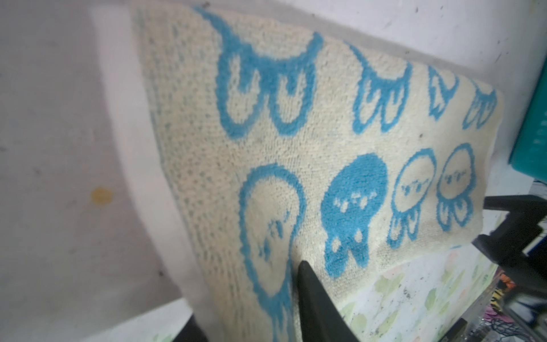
> by how far is the towel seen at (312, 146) above or below the gripper axis in the wrist cam image
Round it.
up: 6 cm
> Exercise: find the lateral displacement from the fingertips to the towel. Round it.
right: 2 cm
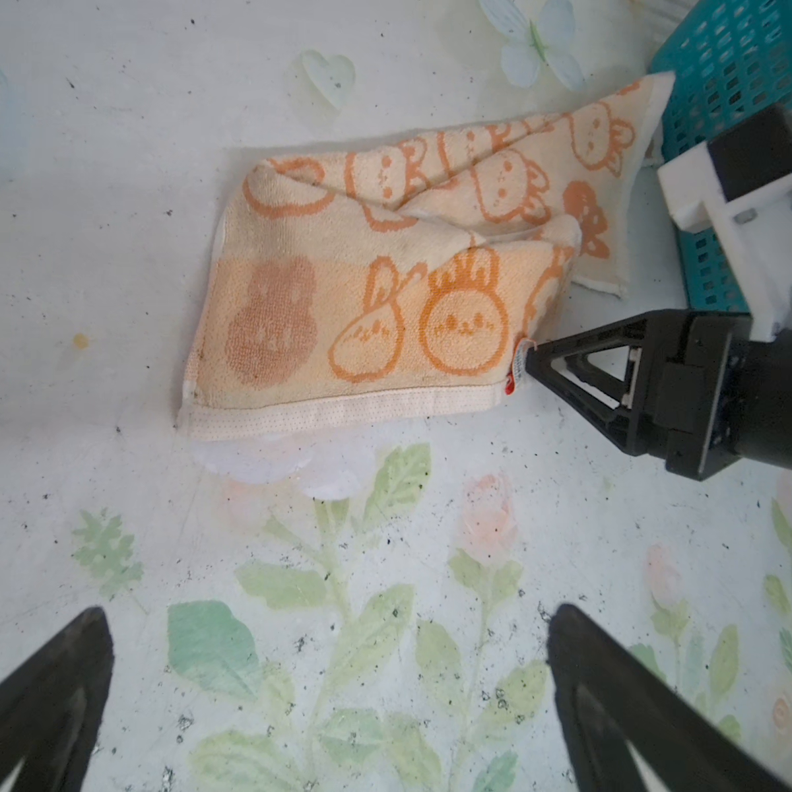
> by how far is the teal basket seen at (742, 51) above or below the gripper axis in the wrist cam image
Round it.
up: 14 cm
> Exercise: find the lateral displacement from the fingertips to the orange bunny-print towel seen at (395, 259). Round it.
right: 4 cm
